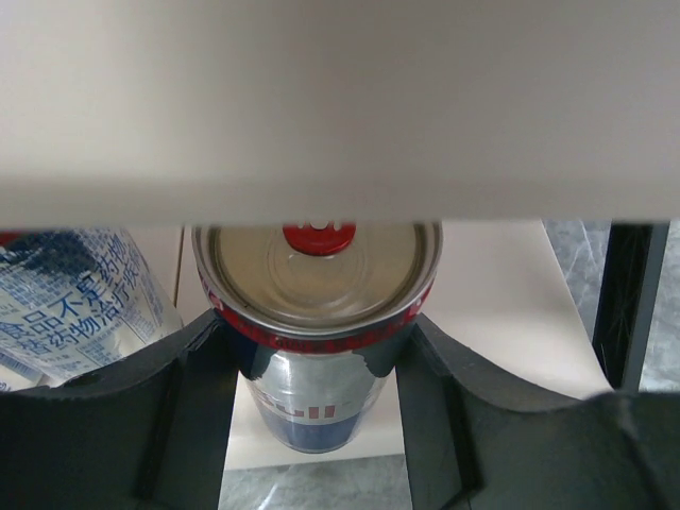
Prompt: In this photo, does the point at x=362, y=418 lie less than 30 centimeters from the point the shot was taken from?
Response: yes

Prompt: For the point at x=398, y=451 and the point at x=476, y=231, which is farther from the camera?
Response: the point at x=476, y=231

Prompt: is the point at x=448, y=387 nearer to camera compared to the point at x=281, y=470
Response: yes

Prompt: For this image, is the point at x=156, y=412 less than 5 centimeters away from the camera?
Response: no

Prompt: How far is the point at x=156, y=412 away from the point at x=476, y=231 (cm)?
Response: about 23 centimeters

